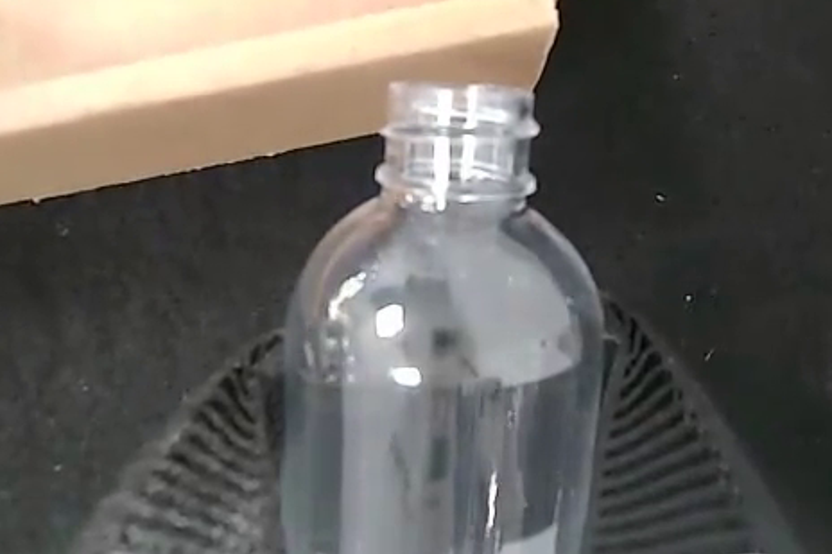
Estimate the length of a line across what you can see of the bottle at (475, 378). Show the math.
Real size ≈ 4.3 cm
Edges: (286, 373), (600, 382)
Apparent size = √((600 − 286)² + (382 − 373)²) = 314 px
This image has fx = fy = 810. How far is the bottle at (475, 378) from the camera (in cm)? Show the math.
Distance from the camera = focal length × real size / apparent size = 810 × 4.3 / 314 = 11.1 cm
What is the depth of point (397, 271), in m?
0.108
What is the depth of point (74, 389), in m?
0.167
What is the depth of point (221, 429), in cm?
10.2
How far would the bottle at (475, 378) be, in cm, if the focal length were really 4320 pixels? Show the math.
Distance from the camera = focal length × real size / apparent size = 4320 × 4.3 / 314 = 59.2 cm
